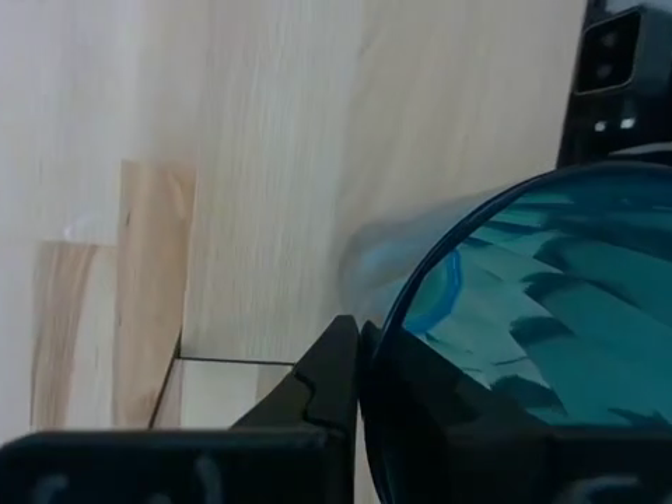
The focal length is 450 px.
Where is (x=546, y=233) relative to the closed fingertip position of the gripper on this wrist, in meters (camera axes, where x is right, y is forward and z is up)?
(0.055, 0.024, 0.026)

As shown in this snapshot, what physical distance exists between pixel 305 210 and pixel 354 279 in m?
0.046

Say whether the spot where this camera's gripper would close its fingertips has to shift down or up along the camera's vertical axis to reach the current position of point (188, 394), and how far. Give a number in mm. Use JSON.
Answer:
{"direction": "down", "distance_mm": 69}

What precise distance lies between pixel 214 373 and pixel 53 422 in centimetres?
9.8

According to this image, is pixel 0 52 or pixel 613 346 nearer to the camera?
pixel 613 346

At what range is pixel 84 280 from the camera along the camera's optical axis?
255 mm

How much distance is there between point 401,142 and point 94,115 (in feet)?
0.551

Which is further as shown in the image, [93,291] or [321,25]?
[93,291]

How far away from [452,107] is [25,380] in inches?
11.33

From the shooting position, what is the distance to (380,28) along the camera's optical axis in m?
0.232

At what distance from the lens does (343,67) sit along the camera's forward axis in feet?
0.756

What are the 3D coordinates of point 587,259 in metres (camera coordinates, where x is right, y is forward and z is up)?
(0.072, 0.133, -0.002)

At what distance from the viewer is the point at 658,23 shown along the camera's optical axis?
25.8 centimetres

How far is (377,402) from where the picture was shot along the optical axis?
0.282ft

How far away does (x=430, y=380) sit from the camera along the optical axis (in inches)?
2.82

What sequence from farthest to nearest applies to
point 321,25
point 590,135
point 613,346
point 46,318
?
1. point 590,135
2. point 46,318
3. point 321,25
4. point 613,346

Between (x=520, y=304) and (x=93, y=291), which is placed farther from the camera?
(x=93, y=291)

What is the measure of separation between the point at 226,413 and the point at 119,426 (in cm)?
6.5

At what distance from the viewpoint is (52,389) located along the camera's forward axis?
0.259 m

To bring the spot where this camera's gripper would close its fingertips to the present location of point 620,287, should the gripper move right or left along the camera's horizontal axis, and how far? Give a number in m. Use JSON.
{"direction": "right", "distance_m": 0.074}

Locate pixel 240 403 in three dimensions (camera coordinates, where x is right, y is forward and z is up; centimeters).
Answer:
(-6.2, 28.8, -9.8)

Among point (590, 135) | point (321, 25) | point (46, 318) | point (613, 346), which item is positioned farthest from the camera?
point (590, 135)

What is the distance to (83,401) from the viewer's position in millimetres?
265

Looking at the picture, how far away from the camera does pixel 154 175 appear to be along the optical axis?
256 mm

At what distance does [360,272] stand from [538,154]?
125 mm

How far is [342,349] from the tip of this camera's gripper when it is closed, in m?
0.026

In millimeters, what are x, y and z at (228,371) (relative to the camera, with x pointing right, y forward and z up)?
(-68, 282, -75)
